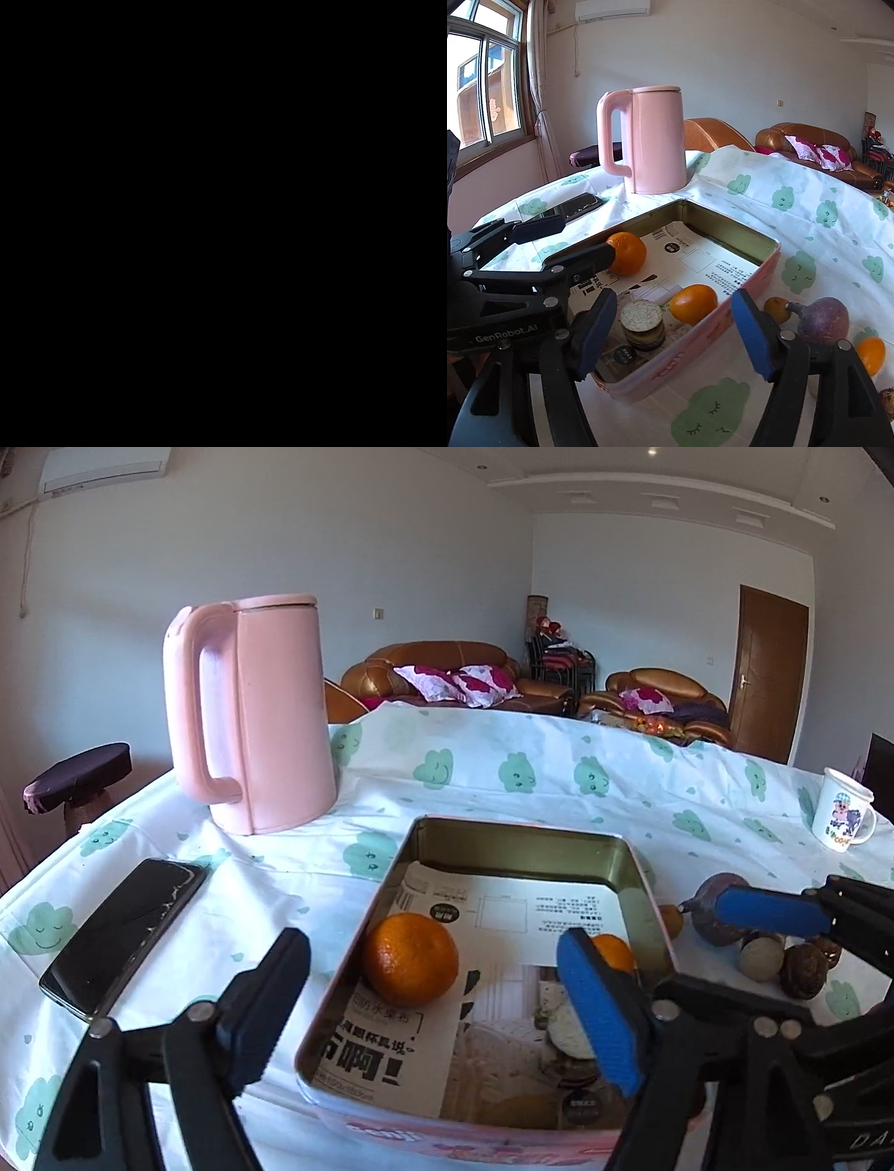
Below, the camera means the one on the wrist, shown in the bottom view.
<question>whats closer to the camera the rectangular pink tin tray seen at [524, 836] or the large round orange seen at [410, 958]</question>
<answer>large round orange</answer>
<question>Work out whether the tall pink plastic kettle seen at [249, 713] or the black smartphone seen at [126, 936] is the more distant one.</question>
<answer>tall pink plastic kettle</answer>
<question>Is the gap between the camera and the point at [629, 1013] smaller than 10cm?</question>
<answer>Yep</answer>
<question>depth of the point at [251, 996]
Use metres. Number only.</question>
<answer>0.070</answer>
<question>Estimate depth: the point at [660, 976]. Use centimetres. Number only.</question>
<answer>15.3</answer>
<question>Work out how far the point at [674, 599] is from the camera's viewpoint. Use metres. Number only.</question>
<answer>3.253</answer>
